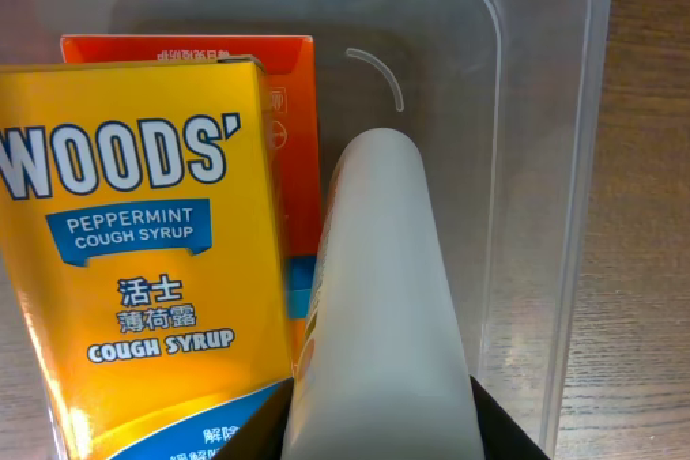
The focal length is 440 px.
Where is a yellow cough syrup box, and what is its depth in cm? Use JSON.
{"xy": [119, 153], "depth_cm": 8.7}
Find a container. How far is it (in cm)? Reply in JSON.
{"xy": [467, 71], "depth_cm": 18.3}
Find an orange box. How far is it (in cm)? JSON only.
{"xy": [286, 52], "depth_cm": 12.8}
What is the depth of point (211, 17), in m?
0.160
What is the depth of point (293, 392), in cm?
8.1
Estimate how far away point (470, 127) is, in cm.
19.0
